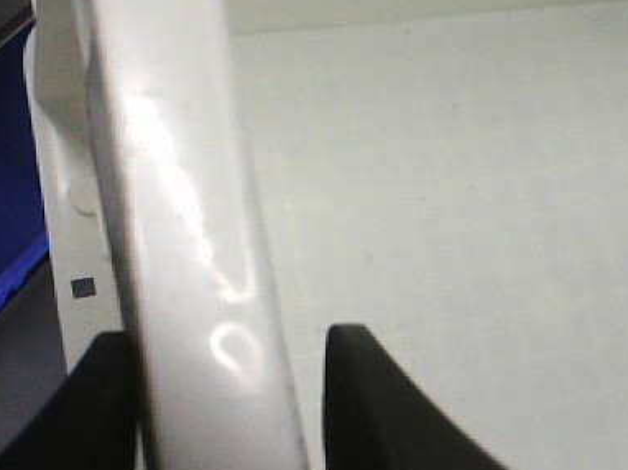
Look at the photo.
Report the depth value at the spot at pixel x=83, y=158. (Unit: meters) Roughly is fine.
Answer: 0.26
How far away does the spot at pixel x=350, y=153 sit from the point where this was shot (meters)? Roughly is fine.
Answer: 0.31
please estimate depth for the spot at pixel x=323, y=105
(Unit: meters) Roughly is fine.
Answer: 0.31
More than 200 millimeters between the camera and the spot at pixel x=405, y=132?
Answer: Yes.
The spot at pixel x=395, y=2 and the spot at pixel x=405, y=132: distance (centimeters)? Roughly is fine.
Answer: 5
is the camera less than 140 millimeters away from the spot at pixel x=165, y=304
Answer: Yes.
